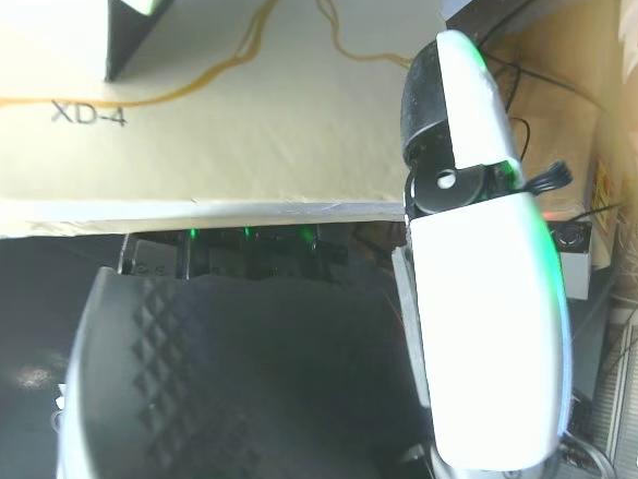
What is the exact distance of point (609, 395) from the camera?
1774 millimetres

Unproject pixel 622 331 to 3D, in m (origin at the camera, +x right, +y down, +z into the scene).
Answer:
(1.660, 0.496, 1.822)

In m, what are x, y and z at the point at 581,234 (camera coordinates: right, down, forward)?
(0.380, -0.009, 0.499)

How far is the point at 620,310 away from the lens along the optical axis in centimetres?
185.1

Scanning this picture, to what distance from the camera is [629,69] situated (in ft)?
1.832

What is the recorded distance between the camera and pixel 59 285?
54.7cm

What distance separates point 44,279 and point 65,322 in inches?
2.71

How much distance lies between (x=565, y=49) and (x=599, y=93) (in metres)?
0.104

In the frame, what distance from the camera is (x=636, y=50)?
548 millimetres

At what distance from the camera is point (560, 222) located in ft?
1.696

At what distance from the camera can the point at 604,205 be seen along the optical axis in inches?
20.71

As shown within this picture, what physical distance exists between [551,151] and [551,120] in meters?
0.059

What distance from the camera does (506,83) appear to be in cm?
66.5

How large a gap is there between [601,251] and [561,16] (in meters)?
0.412

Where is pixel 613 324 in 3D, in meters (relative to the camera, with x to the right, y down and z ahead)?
(1.639, 0.468, 1.862)

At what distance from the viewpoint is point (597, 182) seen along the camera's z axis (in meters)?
0.520
